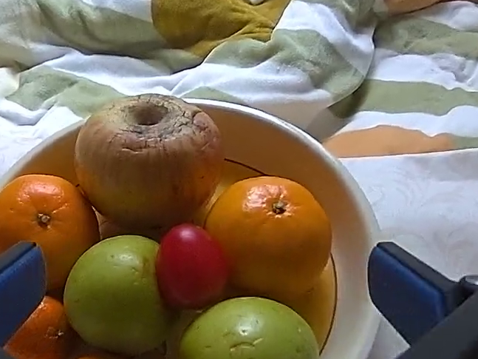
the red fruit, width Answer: 2.9 cm wide.
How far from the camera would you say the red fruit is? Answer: It's 21.2 cm away.
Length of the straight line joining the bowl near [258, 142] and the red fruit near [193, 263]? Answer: Straight line: 9.9 cm.
